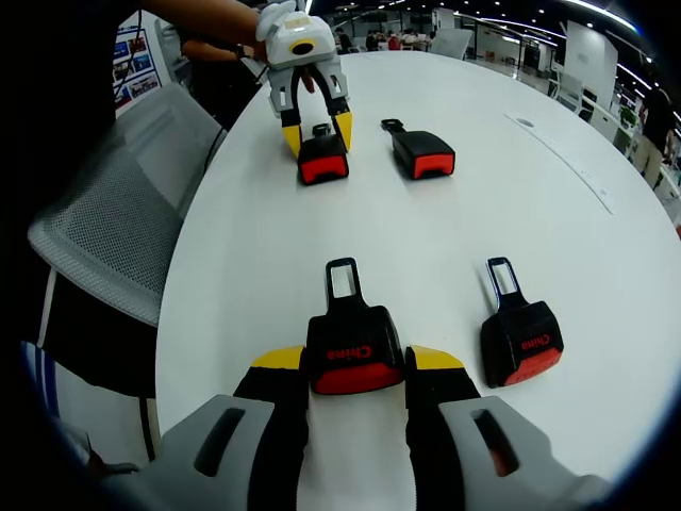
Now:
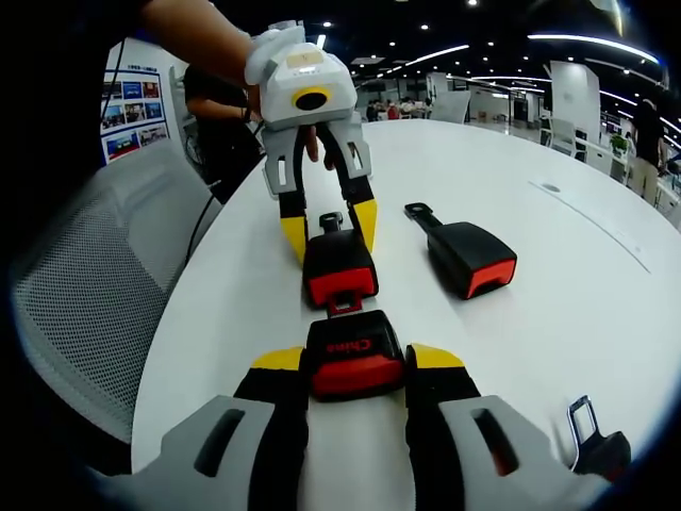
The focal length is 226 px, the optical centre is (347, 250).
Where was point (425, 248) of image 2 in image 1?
[390, 148]
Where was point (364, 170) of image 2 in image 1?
[342, 93]
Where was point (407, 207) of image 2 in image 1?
[383, 121]
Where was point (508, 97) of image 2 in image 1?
[519, 42]
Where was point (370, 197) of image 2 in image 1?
[347, 110]
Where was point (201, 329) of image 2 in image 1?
[221, 214]
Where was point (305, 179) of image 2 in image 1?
[300, 101]
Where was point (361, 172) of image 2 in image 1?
[340, 95]
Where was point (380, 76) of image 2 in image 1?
[381, 7]
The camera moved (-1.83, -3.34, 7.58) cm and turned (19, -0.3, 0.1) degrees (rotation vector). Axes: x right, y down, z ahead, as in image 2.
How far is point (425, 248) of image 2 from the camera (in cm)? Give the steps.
Same point in image 1: (390, 148)
Lens distortion: too large to triangulate
Depth ≈ 20.6 cm
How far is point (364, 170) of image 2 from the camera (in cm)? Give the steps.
Same point in image 1: (342, 93)
Lens distortion: too large to triangulate
Depth ≈ 19.2 cm
